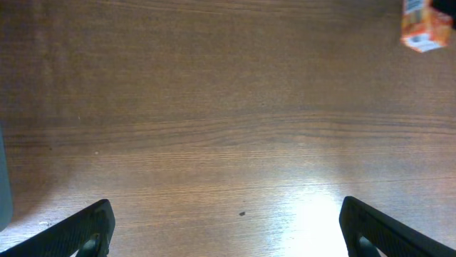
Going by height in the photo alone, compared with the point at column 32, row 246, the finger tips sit higher.
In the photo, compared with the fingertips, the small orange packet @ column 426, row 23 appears higher.
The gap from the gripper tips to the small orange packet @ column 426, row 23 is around 31.4 centimetres.
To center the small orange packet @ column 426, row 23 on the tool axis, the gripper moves 22.2 centimetres right and 6.5 centimetres up.
